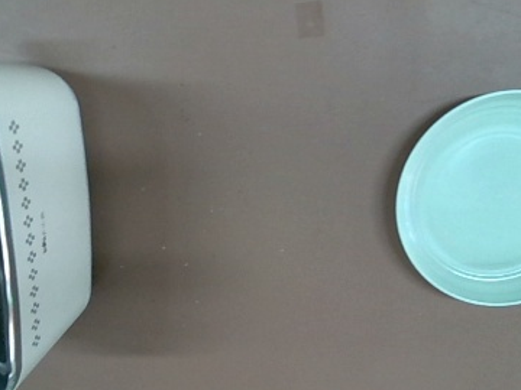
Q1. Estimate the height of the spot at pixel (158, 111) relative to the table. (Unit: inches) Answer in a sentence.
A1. Relative to the table, the height of the spot at pixel (158, 111) is 0.0 inches.

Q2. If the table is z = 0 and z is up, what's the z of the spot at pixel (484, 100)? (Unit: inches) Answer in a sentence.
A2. Measured up from the table, the spot at pixel (484, 100) is at 0.7 inches.

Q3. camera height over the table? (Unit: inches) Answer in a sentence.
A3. The lens's height over the table is 20.6 inches.

